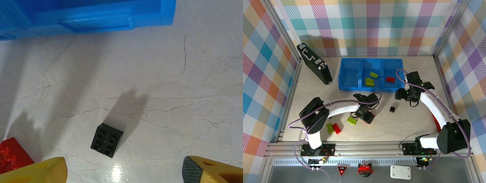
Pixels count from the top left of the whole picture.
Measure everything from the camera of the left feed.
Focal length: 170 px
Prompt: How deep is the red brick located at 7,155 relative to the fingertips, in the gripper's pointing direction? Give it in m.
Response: Around 0.115 m to go.

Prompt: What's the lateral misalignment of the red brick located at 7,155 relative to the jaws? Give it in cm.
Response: 17.1 cm to the left, approximately.

